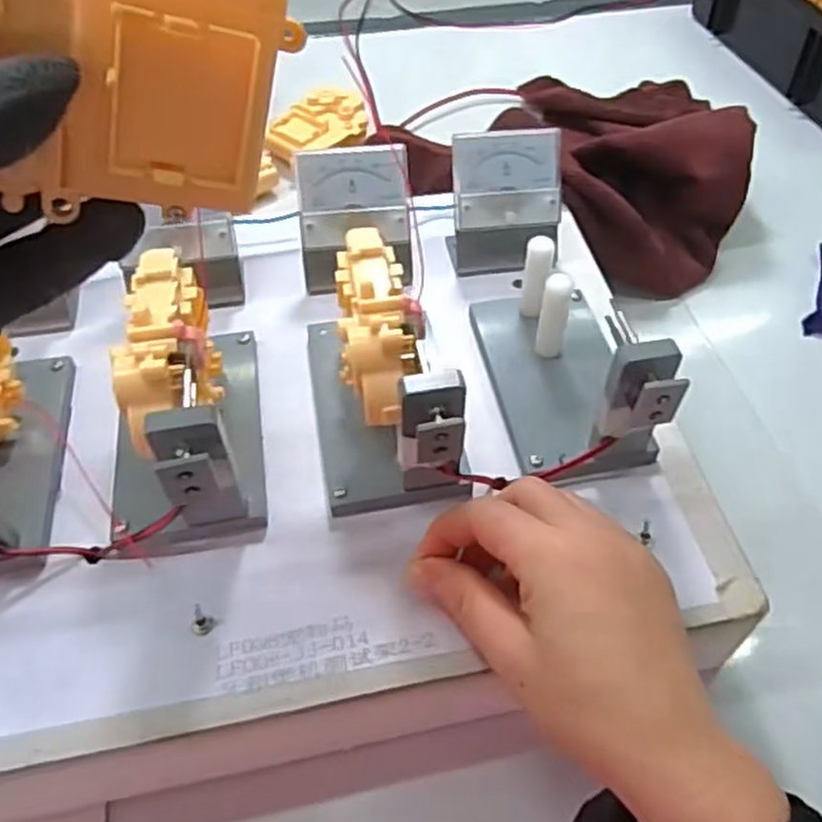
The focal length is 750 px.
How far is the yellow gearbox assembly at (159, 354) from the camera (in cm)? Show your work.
Opposite edges: (162, 248), (144, 458)
Real span ≈ 9.6 cm
Span in pixels = √((162 − 144)² + (458 − 248)²) = 211 px
Depth = focal length × real span / span in pixels = 750 × 9.6 / 211 = 34.1 cm
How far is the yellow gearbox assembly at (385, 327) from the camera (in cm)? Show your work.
Opposite edges: (376, 229), (386, 427)
Real span ≈ 9.3 cm
Span in pixels = √((386 − 376)² + (427 − 229)²) = 198 px
Depth = focal length × real span / span in pixels = 750 × 9.3 / 198 = 35.2 cm
